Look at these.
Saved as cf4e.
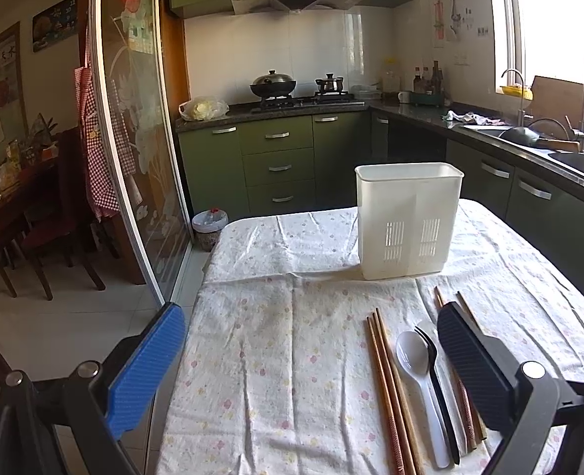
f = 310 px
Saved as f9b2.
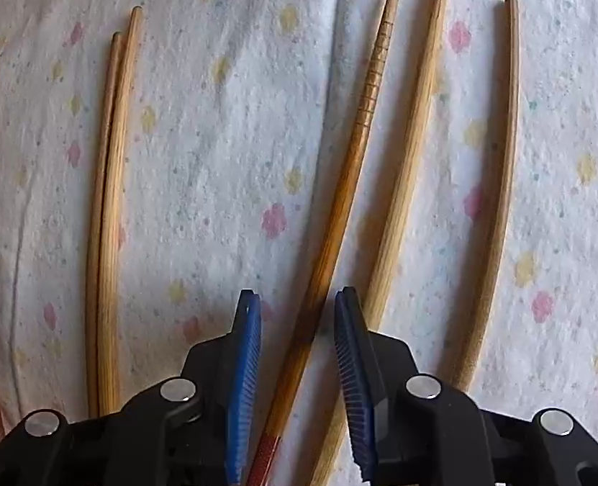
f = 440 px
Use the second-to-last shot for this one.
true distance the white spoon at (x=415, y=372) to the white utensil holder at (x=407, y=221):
0.20 metres.
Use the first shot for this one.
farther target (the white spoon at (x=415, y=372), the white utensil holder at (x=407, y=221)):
The white utensil holder.
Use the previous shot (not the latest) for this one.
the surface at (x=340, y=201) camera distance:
2.22 metres.
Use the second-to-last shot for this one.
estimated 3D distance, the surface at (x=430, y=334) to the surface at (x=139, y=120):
1.47 metres.
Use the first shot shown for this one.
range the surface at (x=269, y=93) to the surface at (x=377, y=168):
1.79 metres.
